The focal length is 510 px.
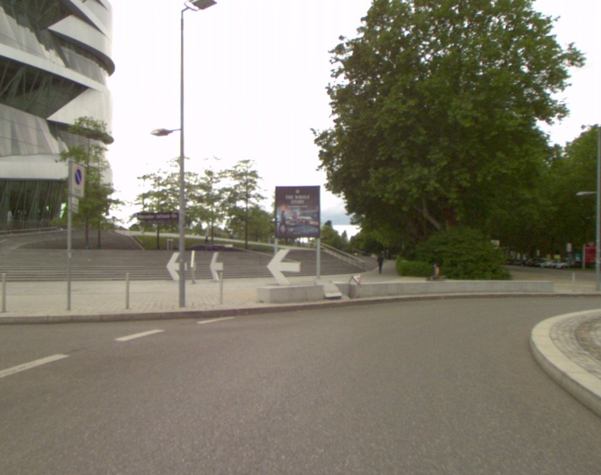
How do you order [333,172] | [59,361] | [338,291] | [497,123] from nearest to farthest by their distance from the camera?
[59,361], [338,291], [497,123], [333,172]

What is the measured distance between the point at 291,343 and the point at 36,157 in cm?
6857

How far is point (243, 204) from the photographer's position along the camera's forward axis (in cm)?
6032

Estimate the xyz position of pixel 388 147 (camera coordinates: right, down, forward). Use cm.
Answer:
(595, -644, 3866)

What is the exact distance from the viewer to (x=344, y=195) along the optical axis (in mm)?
43126

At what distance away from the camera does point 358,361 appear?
865 centimetres

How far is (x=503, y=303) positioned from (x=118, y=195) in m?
41.2

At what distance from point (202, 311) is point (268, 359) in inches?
224

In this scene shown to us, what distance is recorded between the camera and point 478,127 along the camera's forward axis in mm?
35548

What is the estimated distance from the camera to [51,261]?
117ft

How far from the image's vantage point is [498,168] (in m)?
36.7

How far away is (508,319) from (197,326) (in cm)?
915

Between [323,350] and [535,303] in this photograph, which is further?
[535,303]

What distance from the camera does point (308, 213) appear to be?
3596 centimetres

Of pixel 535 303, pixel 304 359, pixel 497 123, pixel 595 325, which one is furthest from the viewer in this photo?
pixel 497 123

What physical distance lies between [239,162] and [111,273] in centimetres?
2919

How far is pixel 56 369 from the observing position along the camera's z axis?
6.97 metres

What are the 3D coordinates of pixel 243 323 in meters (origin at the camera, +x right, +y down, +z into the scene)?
(-1.54, 2.24, 13.16)

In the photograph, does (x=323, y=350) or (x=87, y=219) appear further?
(x=87, y=219)

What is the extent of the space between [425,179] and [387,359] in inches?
1172

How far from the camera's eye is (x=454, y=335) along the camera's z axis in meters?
12.1

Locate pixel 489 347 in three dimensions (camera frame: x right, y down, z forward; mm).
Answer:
(3525, 2131, 10525)

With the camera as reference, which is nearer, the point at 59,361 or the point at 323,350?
the point at 59,361
